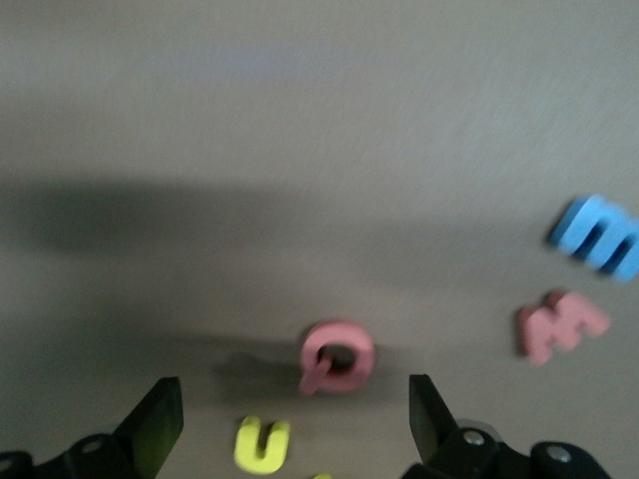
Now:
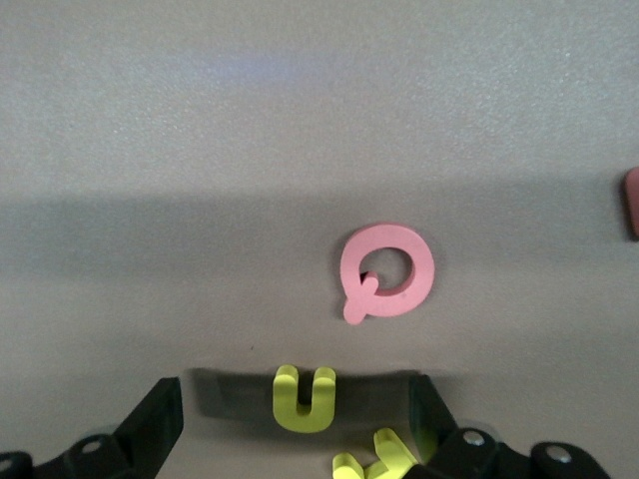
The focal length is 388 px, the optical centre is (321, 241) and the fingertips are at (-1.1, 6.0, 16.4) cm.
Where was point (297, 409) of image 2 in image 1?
[254, 453]
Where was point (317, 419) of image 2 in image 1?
[269, 462]
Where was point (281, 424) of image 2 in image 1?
[240, 464]
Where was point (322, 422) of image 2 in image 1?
[274, 465]
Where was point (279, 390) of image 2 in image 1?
[242, 437]
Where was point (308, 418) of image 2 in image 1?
[262, 461]
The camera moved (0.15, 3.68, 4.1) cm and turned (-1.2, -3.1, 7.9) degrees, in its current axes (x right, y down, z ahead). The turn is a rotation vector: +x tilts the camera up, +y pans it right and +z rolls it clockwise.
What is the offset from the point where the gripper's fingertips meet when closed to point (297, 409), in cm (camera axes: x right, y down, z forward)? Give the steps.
In image 1: (254, 453)
Lens distortion: small
Corrected for the turn = (254, 453) rotated by (1.2, 3.1, -7.9) degrees = (305, 447)
Parallax in y = 447 - 409 = 38 px
Pixels from centre = 447 - 241 = 206 px
Depth = (focal length * move down - pixels from centre * move ahead) / parallax = (388 * 3.68 - 206 * 4.1) / 38 = (1427.84 - 844.6) / 38 = 583.24 / 38 = 15.3 cm
Right of the camera = (x - centre x) * depth / focal length = (297 - 321) * 15.3 / 388 = -0.9 cm
Down from the camera = (y - centre y) * depth / focal length = (409 - 241) * 15.3 / 388 = 6.6 cm
Offset = (right, down, depth) - fingertips = (-0.9, 6.6, 15.3) - (-1.1, 6.0, 16.4) = (0.2, 0.6, -1.1) cm
Would closing now pinch that exact spot? yes
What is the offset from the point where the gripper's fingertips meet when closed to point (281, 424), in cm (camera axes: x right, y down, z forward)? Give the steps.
In image 1: (240, 464)
Lens distortion: small, but the parallax is too slight for a reliable depth
Depth ~ 14.5 cm
Right of the camera = (x - centre x) * depth / focal length = (281 - 321) * 14.5 / 388 = -1.5 cm
Down from the camera = (y - centre y) * depth / focal length = (424 - 241) * 14.5 / 388 = 6.8 cm
Offset = (right, down, depth) - fingertips = (-1.5, 6.8, 14.5) - (-1.1, 6.0, 16.4) = (-0.4, 0.8, -1.9) cm
Would closing now pinch that exact spot? yes
